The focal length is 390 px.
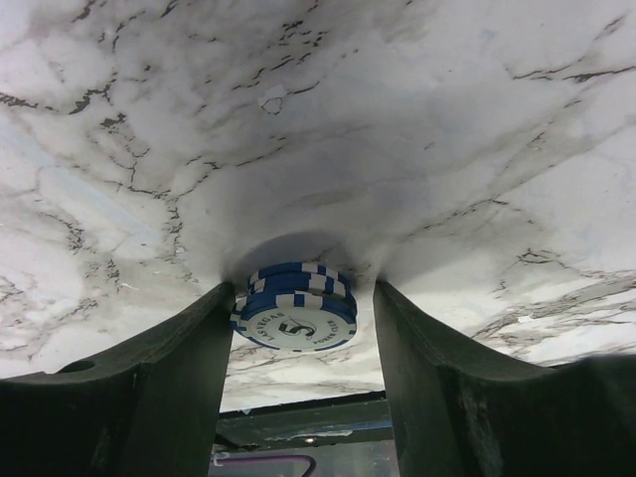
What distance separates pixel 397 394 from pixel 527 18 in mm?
90

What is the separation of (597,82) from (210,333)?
113 mm

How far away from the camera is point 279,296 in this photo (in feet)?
0.405

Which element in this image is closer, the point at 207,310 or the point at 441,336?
the point at 441,336

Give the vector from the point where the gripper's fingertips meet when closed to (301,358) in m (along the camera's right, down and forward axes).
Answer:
(-0.004, 0.044, 0.061)

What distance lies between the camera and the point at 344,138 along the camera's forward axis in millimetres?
93

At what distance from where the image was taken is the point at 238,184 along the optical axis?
0.345ft

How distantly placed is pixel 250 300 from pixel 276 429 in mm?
285

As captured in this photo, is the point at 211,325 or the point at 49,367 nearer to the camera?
the point at 211,325

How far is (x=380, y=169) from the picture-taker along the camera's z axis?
0.330ft

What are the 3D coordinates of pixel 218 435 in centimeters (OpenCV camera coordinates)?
(-10.4, 19.7, 39.1)

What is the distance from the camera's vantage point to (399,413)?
0.341 ft

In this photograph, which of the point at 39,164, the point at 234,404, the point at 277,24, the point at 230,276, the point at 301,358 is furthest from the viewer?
the point at 234,404

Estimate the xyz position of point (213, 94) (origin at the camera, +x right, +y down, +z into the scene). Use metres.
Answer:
(-0.023, -0.031, 0.083)

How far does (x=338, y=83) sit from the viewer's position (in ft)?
0.267

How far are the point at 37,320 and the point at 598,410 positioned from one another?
0.208 meters

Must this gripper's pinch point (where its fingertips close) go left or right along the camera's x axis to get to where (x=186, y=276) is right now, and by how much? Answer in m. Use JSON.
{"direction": "left", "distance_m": 0.043}

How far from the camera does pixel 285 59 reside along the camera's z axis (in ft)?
0.253

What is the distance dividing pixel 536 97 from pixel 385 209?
0.046 metres

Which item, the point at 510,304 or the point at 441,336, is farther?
the point at 510,304

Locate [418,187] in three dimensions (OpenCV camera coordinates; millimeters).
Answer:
(27, -14, 106)

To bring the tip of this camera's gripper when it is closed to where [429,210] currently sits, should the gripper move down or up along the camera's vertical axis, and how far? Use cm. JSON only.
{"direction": "up", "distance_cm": 2.8}

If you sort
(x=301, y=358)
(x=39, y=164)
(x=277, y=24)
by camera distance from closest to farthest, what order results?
1. (x=277, y=24)
2. (x=39, y=164)
3. (x=301, y=358)

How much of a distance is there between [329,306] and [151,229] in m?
0.061

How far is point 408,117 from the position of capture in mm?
88

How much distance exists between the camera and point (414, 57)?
0.251 ft

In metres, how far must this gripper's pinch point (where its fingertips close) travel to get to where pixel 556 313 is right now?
0.109
